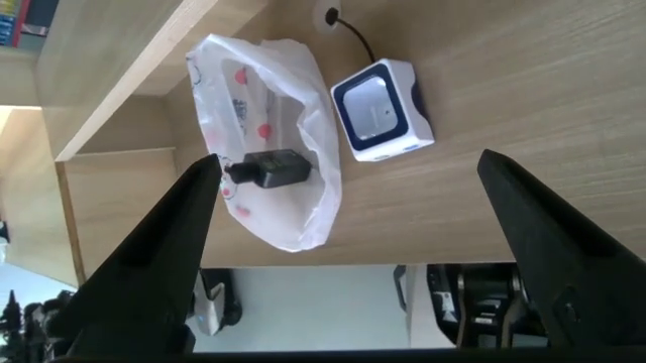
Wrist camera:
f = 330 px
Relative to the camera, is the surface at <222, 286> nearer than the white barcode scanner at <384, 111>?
No.
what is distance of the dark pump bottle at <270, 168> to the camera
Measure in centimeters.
I'd say 51.3 centimeters.
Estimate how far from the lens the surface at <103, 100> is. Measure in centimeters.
Looks like 43.9 centimeters.
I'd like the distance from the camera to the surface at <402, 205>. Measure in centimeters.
Approximately 45.4 centimeters.
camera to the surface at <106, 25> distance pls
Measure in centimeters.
I'd estimate 40.8 centimeters.
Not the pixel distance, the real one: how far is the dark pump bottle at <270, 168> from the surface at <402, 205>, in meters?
About 0.207 meters, straight-line.
